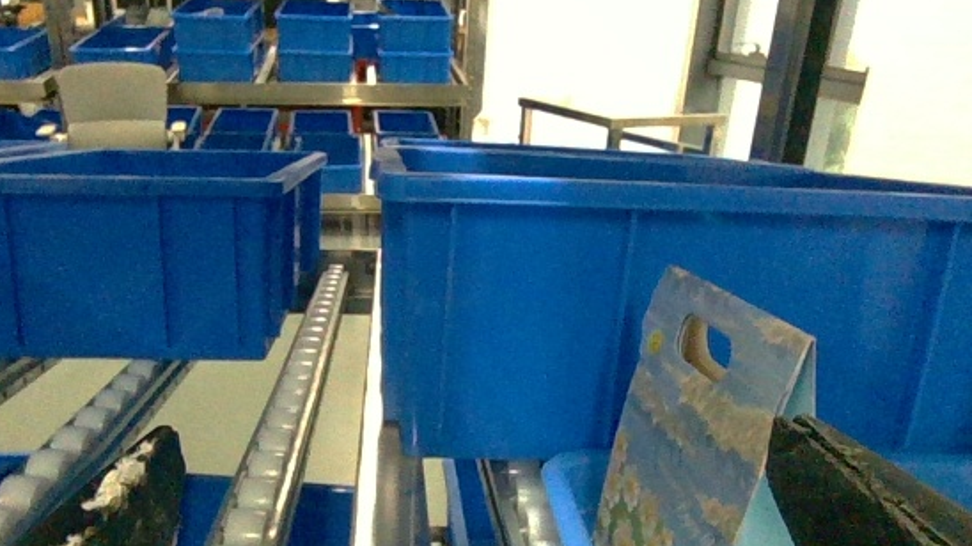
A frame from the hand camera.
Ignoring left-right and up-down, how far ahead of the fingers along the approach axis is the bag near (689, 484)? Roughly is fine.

0.13 m or so.

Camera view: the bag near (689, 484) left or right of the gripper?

I'm going with right.

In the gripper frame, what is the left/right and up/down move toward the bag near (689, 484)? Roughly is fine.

It's 0.10 m to the right and 0.14 m down.

